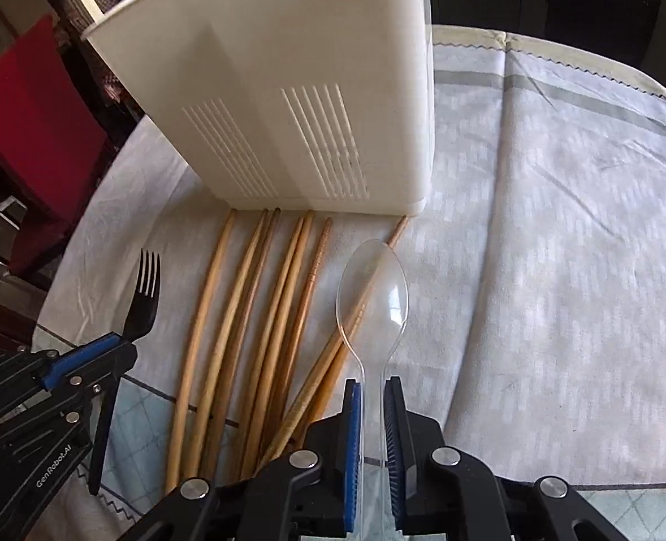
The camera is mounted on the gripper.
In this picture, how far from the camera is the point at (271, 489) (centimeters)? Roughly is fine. Around 6 cm.
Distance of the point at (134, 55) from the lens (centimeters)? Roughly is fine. 11 cm from the camera.
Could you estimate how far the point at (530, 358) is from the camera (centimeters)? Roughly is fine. Around 14 cm.
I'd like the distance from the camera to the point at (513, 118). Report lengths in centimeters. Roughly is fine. About 21 cm.
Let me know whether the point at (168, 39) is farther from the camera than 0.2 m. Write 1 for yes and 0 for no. 0
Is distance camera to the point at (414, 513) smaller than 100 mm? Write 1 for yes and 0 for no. 1
